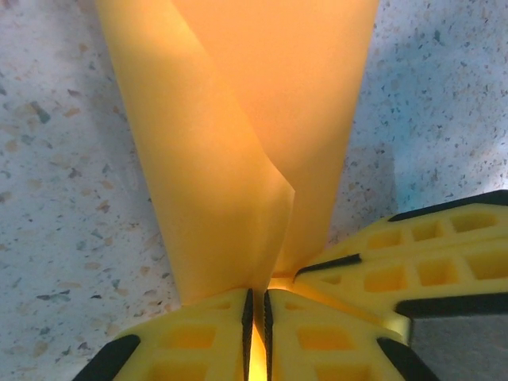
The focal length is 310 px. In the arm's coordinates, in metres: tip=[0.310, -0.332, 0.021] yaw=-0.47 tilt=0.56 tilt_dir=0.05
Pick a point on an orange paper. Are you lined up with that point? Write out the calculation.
Orange paper: at (262, 119)
Where the gripper would land: (257, 302)
Offset right in the image ≈ 0.005 m
Offset up in the image ≈ 0.054 m
Image right, in the arm's axes = (cos(yaw), sin(yaw)) = (cos(-0.47), sin(-0.47)) = (0.892, -0.453)
Image up, in the arm's axes = (-sin(yaw), cos(yaw)) = (0.453, 0.892)
Move = offset right × image right + offset up × image up = 0.005 × (0.892, -0.453) + 0.054 × (0.453, 0.892) = (0.029, 0.046) m
Goal = tip + move = (0.310, -0.332) + (0.029, 0.046) = (0.339, -0.286) m
Length of the move = √(0.029² + 0.046²) = 0.054 m
Lined up (within 0.02 m)? 0.054 ≥ 0.02, so no
